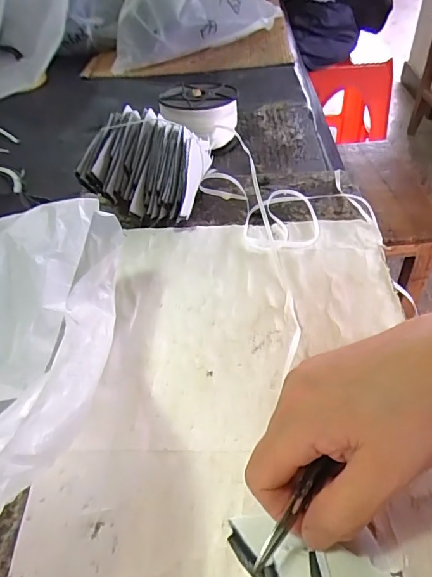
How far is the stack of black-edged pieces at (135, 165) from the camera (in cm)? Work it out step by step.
Endpoints: (94, 136), (197, 193)
True size ≈ 11.7 cm
Size in the image = √((197 − 94)² + (193 − 136)²) = 118 px
Focal length ≈ 450 px
Depth = focal length × true size / size in the image = 450 × 11.7 / 118 = 44.6 cm
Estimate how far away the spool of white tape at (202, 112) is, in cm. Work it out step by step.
Endpoints: (159, 112), (237, 112)
True size ≈ 9.5 cm
Size in the image = 237 − 159 = 78 px
Depth = focal length × true size / size in the image = 450 × 9.5 / 78 = 54.8 cm
